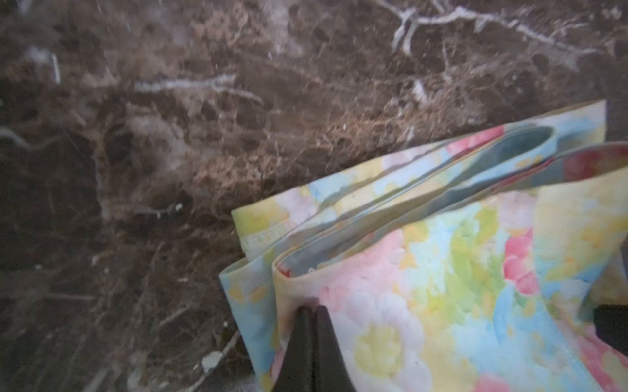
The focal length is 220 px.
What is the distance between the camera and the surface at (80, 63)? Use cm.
10.4 cm
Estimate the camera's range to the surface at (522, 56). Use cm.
16.4 cm
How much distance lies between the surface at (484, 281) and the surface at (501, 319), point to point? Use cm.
2.1 cm
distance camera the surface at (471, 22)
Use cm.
15.7 cm
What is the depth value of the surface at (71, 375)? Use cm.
9.3 cm
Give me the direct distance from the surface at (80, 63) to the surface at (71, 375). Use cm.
13.0 cm
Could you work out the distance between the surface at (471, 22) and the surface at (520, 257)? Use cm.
15.2 cm
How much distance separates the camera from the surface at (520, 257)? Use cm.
12.2 cm
